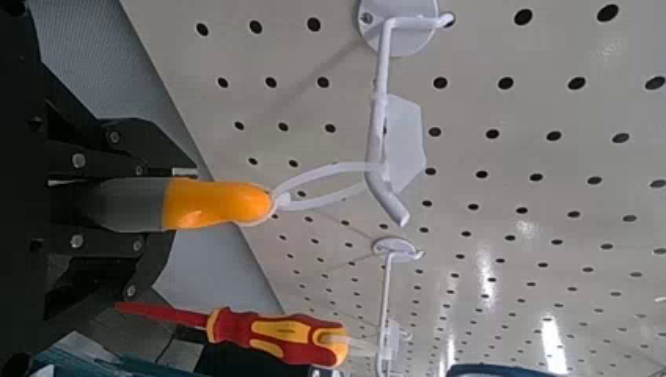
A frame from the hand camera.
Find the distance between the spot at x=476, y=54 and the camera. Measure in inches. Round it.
6 inches

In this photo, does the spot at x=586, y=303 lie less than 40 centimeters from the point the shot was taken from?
yes

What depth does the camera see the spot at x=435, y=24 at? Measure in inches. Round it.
5 inches

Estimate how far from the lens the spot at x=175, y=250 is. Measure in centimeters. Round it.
43 centimeters

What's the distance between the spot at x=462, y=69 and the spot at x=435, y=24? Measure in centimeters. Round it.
3 centimeters

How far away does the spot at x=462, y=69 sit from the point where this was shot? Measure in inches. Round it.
6 inches

